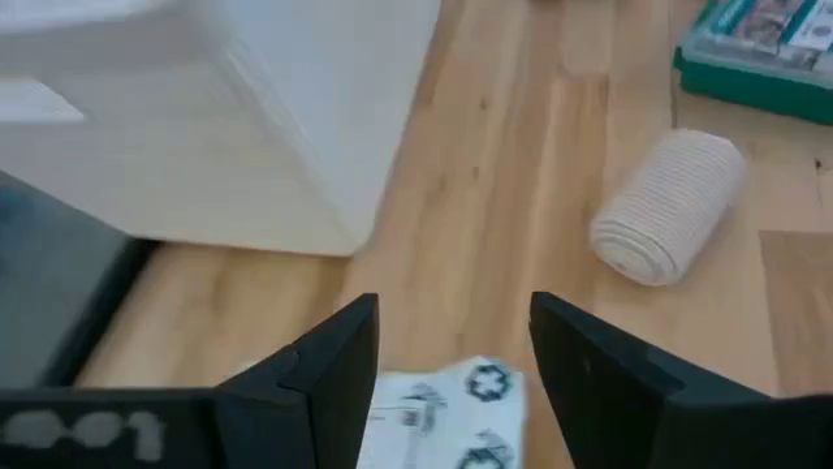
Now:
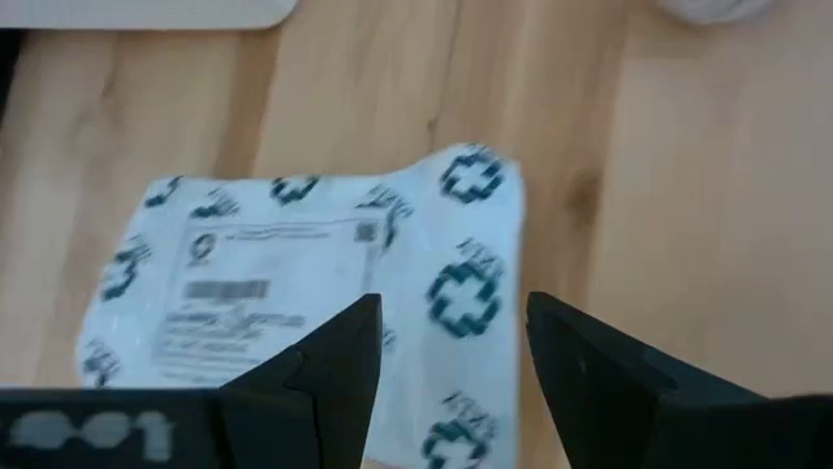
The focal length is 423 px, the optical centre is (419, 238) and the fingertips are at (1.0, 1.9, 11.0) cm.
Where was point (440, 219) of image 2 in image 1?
[466, 412]
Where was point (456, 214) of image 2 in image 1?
[477, 409]
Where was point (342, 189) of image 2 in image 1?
[393, 383]
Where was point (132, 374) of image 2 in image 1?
out of view
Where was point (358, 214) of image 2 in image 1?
[405, 404]
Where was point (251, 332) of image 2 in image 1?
out of view
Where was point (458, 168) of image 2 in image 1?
[480, 375]
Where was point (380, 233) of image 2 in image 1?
[421, 420]
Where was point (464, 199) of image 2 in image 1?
[483, 398]
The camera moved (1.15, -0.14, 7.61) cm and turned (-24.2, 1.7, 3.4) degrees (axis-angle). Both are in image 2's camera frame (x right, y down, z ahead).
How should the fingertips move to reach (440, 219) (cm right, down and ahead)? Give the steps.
In image 1: (466, 412)
Lens distortion: small
Corrected for the turn = (466, 412) rotated by (24.2, -1.7, -3.4) degrees = (455, 222)
Disparity in x = 455 - 440 = 15 px
Pixels from centre = 455 - 419 = 36 px
Depth = (focal length * move right - pixels from centre * move ahead) / disparity = (423 * 1.15 - 36 * 7.61) / 15 = (486.45 - 273.96) / 15 = 212.49 / 15 = 14.2 cm
Right of the camera = (x - centre x) * depth / focal length = (440 - 419) * 14.2 / 423 = 0.7 cm
Down from the camera = (y - centre y) * depth / focal length = (219 - 238) * 14.2 / 423 = -0.6 cm
From the fingertips = (right, down, depth) - fingertips = (0.7, -0.6, 14.2) - (1.0, 1.9, 11.0) = (-0.3, -2.5, 3.2) cm
Between the fingers? no
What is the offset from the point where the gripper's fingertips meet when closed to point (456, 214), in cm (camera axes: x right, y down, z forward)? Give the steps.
In image 1: (477, 409)
Lens distortion: small
Corrected for the turn = (477, 409) rotated by (24.2, -1.7, -3.4) degrees = (465, 219)
Disparity in x = 465 - 456 = 9 px, too small to triangulate
Estimated depth: about 15.0 cm
Right of the camera = (x - centre x) * depth / focal length = (456 - 419) * 15.0 / 423 = 1.3 cm
Down from the camera = (y - centre y) * depth / focal length = (214 - 238) * 15.0 / 423 = -0.9 cm
From the fingertips = (right, down, depth) - fingertips = (1.3, -0.9, 15.0) - (1.0, 1.9, 11.0) = (0.3, -2.8, 4.0) cm
Between the fingers? no
